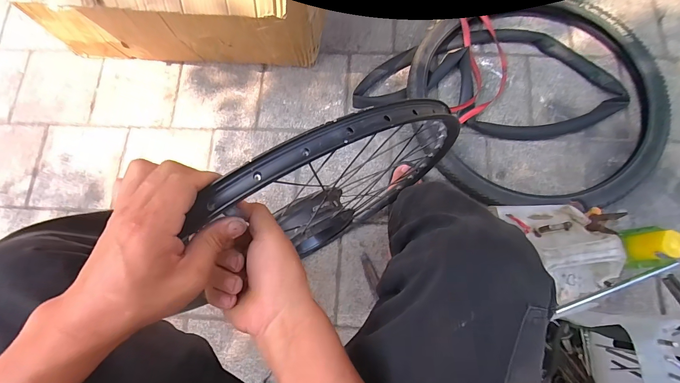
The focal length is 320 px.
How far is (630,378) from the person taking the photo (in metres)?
0.57

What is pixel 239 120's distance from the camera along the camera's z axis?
35.60 inches

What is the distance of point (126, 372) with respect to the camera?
0.33 metres

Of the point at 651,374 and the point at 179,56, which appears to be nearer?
the point at 651,374

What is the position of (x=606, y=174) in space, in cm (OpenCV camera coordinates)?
(64.1, -4.1, 77.6)

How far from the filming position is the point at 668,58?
2.698 ft

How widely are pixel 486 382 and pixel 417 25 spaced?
0.90m

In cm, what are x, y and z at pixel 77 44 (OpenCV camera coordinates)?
(-75.4, -42.0, 92.3)

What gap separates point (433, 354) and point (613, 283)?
1.231 ft

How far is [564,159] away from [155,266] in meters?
0.91

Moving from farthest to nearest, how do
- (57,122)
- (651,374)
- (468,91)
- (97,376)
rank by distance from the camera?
(57,122) → (468,91) → (651,374) → (97,376)

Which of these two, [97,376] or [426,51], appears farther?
[426,51]

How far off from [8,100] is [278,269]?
1186mm

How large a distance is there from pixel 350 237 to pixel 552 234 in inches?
17.10

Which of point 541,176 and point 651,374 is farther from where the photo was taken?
point 541,176

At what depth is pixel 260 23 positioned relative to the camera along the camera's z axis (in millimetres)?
752

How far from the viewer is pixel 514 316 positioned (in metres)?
0.28

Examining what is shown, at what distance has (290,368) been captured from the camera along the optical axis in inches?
11.46

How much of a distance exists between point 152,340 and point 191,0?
1.780ft

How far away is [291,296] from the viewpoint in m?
0.30

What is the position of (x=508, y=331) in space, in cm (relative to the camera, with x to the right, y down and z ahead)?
(14.9, 12.3, 28.4)

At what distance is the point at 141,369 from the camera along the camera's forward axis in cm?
33.8

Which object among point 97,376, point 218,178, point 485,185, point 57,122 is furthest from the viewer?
point 57,122
